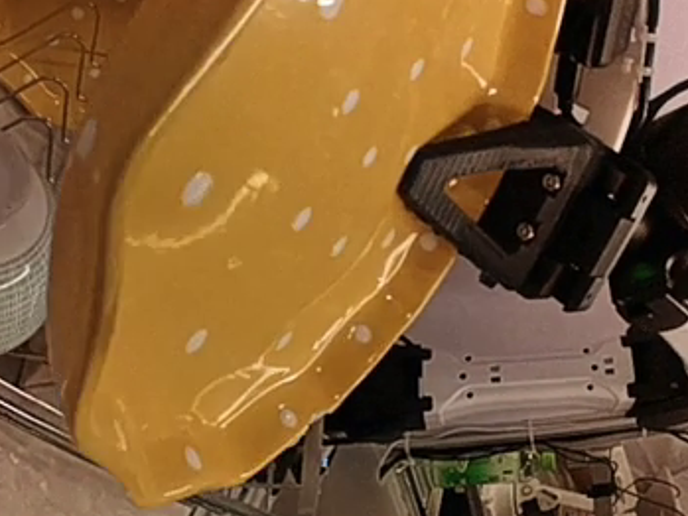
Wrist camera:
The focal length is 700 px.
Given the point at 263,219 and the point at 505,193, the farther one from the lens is the point at 505,193.
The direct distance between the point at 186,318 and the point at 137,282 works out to 2.4cm.
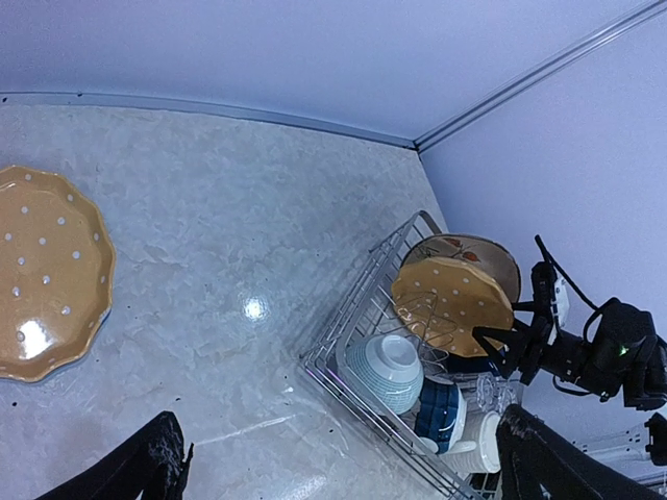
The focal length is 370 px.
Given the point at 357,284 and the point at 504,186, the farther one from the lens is the point at 504,186.
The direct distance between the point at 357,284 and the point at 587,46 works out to 72.7cm.
